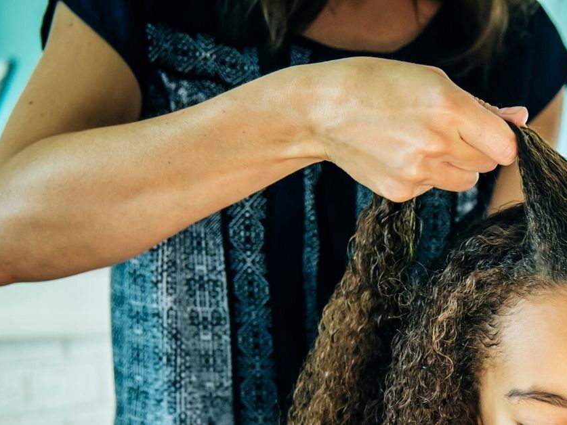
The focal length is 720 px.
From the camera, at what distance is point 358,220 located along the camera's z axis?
2.26 feet

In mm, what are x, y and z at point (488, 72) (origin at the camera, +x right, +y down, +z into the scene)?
(227, -156, 790)

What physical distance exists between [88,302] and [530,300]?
0.93m

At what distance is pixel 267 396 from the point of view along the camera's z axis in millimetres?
759

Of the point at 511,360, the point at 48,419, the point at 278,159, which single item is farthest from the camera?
the point at 48,419

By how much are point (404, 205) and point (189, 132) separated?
23 cm

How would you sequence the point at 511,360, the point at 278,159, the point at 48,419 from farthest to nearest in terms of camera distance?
1. the point at 48,419
2. the point at 511,360
3. the point at 278,159

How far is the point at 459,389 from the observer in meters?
0.69

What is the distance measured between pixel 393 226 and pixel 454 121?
0.73 ft

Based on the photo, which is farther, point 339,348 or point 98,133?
point 339,348

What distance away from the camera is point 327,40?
75 cm

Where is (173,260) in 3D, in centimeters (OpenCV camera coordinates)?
(-11, 5, 73)

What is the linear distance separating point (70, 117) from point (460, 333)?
1.36ft

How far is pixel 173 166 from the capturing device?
550mm

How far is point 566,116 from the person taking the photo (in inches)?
59.8

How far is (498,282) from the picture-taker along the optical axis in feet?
2.22

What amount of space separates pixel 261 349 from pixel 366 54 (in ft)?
1.07

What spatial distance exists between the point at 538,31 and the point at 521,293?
1.10 feet

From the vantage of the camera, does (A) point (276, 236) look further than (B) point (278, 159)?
Yes

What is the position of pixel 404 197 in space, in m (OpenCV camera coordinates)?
(0.09, -0.01, 0.51)

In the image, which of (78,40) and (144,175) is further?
(78,40)

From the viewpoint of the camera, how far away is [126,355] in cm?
79

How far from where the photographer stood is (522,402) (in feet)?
2.04
